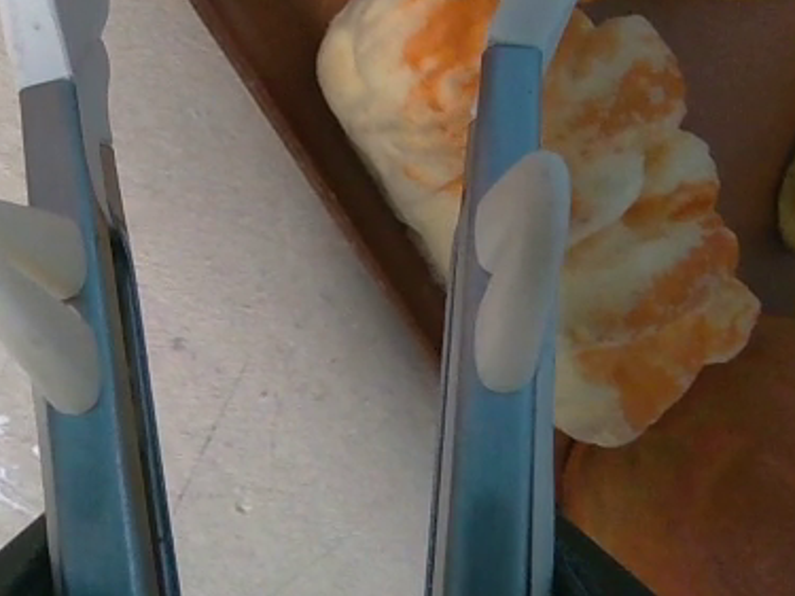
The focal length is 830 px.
Question: To carry the pale roll at (624, 179) over to the round bun at (762, 499), should the arm head toward the right side of the frame?
Answer: yes

Question: Hauling the round bun at (762, 499) over to the pale roll at (624, 179), which side of the round bun at (762, 499) is the trailing side, left or right?
Answer: right

Question: If the image were displayed upside down on a monitor, which of the round bun at (762, 499) or the pale roll at (624, 179) would a viewer see further down the screen?
Answer: the pale roll

